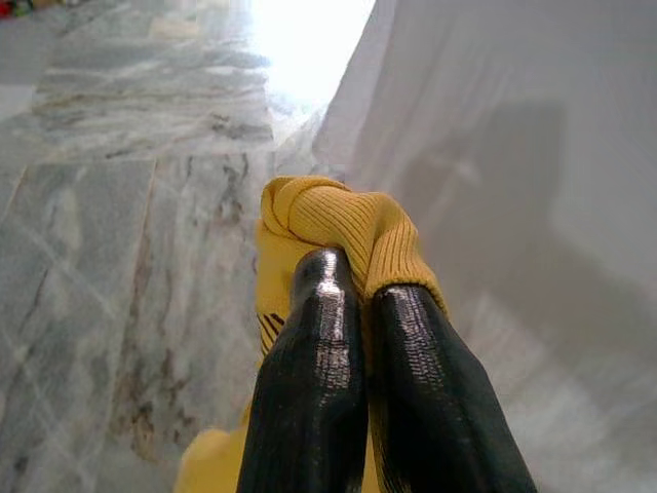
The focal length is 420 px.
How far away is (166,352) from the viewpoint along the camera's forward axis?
2.551 ft

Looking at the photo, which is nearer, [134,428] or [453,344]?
[453,344]

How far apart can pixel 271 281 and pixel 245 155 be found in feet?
3.340

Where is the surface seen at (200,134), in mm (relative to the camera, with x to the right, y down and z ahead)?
(-358, -306, 1122)

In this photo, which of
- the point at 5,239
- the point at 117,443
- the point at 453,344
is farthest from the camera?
the point at 5,239

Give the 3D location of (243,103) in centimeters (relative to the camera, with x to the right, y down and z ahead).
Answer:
(-26.1, -42.0, 121.2)

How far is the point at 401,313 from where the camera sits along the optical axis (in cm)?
6.8

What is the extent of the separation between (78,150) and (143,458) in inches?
30.59

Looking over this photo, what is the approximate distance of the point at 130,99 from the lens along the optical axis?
46.63 inches

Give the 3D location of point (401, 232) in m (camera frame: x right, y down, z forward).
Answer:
(0.015, -0.003, 0.089)

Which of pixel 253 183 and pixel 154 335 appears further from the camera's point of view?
pixel 253 183

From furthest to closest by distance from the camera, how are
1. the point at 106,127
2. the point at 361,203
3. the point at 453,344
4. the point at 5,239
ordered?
1. the point at 106,127
2. the point at 5,239
3. the point at 361,203
4. the point at 453,344

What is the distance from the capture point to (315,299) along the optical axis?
0.237ft

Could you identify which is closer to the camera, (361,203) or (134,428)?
(361,203)

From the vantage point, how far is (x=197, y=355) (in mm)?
780

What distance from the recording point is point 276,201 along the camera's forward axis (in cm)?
11.6

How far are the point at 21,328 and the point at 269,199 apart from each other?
2.920ft

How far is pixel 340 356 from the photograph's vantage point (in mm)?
63

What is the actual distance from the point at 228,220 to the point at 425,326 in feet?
3.073

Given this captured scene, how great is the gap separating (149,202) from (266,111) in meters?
0.436

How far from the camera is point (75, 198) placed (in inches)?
37.95

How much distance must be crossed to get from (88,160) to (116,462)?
72.0cm

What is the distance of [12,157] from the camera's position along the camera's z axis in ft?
3.348
